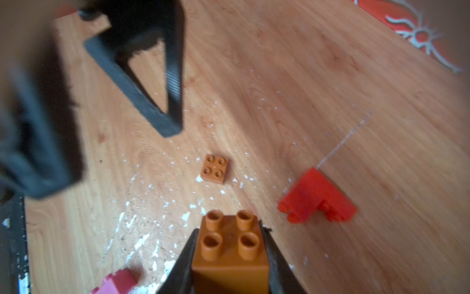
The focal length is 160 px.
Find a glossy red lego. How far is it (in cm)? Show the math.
Location: (314, 194)
Endpoints: (302, 222), (335, 188)
Apparent span = sqrt((335 - 302)^2 + (222 - 188)^2) = 47 px
Real span ≈ 5.8 cm
Depth = focal length * real span / apparent span = 160 * 5.8 / 47 = 19.7 cm
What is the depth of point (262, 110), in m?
0.280
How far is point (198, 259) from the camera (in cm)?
6.9
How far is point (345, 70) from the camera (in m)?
0.310
